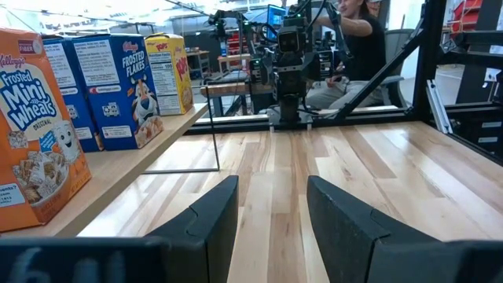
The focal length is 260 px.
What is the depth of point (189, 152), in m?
0.660
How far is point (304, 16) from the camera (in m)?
0.588
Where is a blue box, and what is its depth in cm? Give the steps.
Pixel: (112, 57)
Edge pixels: (106, 34), (133, 147)
Size in the image = √((133 - 106)² + (147 - 34)²) = 116 px
Actual size ≈ 11.7 cm
Distance from the camera = focal length × actual size / size in the image = 260 × 11.7 / 116 = 26.2 cm
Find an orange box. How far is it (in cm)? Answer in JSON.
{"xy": [44, 170], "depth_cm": 17.4}
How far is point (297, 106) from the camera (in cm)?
73.0
